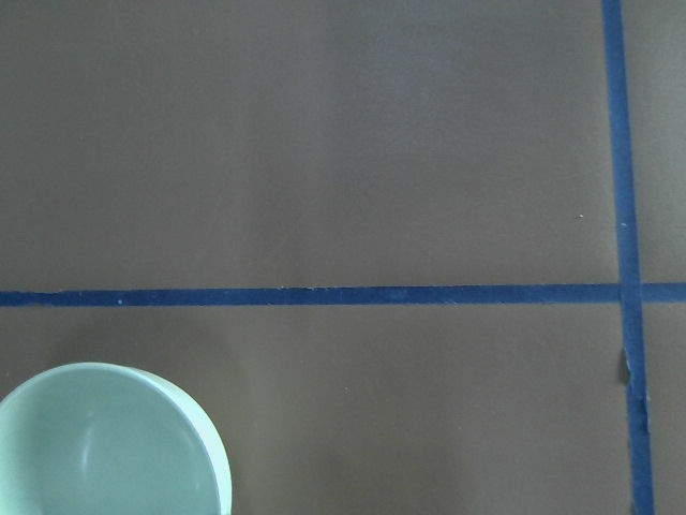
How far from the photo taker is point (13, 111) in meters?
0.321

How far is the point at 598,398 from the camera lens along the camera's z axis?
10.15 inches

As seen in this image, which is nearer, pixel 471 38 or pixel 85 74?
pixel 471 38

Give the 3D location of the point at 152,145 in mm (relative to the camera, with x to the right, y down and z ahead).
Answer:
(-118, -68, 305)

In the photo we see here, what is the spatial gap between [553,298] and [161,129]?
0.249 m

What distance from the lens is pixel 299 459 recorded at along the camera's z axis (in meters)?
0.276

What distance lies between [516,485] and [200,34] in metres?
0.317

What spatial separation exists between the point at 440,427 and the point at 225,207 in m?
0.174

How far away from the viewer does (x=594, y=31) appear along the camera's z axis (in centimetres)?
27.5

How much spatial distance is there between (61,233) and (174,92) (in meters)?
0.112

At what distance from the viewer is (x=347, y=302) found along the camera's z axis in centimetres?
28.0

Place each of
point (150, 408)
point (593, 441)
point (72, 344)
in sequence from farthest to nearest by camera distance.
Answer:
point (72, 344) → point (150, 408) → point (593, 441)

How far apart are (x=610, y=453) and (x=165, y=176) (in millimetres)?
292

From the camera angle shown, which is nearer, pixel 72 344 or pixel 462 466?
pixel 462 466

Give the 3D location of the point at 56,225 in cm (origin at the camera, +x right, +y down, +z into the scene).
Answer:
(-18.0, -1.9, 30.9)

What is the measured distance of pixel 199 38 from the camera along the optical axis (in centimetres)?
30.7

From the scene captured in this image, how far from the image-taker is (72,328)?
0.301m

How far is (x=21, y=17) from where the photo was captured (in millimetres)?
326

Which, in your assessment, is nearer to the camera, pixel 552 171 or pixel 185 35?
pixel 552 171

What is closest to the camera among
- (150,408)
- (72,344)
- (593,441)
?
(593,441)

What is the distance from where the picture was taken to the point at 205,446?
9.48 inches

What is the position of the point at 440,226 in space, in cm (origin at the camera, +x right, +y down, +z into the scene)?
(5.3, -1.6, 27.7)

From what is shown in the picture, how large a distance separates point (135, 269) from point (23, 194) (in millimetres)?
93
